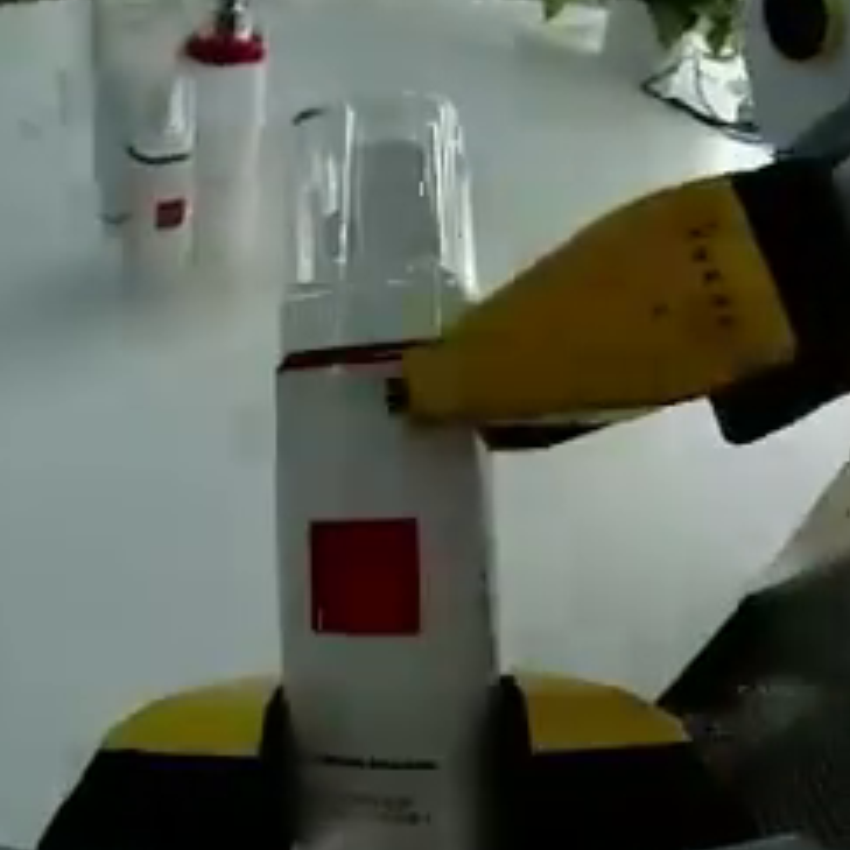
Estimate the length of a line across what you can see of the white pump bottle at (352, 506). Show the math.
Physical size ≈ 2.9 cm
Edge pixels: (277, 509), (487, 503)
Size in pixels = √((487 − 277)² + (509 − 503)²) = 210 px
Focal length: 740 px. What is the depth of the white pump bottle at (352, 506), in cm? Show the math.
Distance from the camera = focal length × physical size / size in pixels = 740 × 2.9 / 210 = 10.2 cm
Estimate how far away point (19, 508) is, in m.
0.256
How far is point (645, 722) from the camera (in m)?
0.086
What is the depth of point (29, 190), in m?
0.461
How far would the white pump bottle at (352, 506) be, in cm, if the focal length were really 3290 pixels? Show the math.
Distance from the camera = focal length × physical size / size in pixels = 3290 × 2.9 / 210 = 45.4 cm
